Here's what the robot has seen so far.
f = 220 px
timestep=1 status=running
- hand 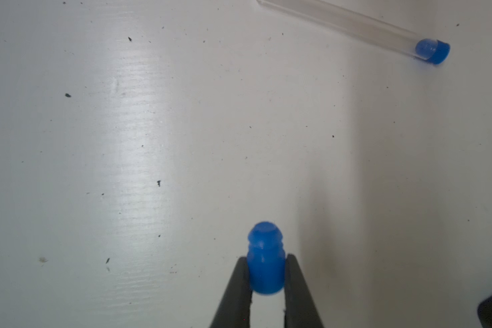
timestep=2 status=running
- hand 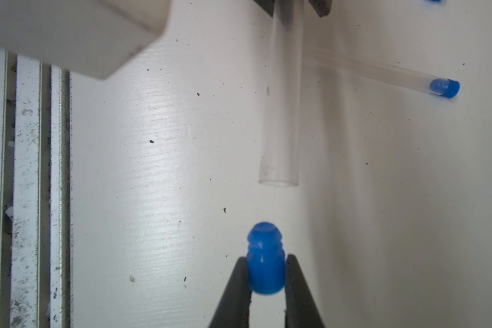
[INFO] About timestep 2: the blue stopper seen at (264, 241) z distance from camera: 89 mm
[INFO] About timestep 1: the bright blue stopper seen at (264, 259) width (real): 15 mm
